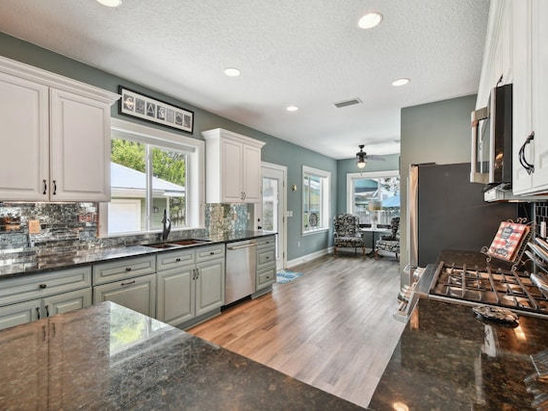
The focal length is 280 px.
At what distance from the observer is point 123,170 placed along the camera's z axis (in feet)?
10.2

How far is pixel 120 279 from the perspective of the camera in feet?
7.74

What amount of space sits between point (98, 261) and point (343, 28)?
2.58 metres

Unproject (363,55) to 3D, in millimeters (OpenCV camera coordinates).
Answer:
(793, -1328, 2488)

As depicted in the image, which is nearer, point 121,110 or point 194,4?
point 194,4

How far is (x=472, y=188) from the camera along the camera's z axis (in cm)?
233

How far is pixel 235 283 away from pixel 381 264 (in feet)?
12.2

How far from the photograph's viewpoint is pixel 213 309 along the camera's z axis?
328 centimetres

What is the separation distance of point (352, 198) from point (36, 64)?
272 inches

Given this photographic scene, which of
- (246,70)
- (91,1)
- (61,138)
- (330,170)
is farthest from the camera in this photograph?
(330,170)

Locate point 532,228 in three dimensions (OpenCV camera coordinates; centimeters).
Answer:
(161, 14, 176)

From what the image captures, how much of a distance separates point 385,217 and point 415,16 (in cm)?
594

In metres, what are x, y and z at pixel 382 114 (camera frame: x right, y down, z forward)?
(1.57, -1.31, 4.05)

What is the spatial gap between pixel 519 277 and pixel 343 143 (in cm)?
470

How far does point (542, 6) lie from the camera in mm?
712

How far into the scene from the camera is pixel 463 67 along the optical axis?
2.71 meters

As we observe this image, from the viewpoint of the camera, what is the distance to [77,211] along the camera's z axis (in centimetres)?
261

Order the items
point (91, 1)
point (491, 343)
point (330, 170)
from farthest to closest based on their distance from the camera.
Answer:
point (330, 170), point (91, 1), point (491, 343)

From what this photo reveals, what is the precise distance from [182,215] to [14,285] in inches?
80.7

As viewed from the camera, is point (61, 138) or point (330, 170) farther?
point (330, 170)

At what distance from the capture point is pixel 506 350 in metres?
0.84

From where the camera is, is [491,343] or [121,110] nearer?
[491,343]

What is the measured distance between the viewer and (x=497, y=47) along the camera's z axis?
157 cm
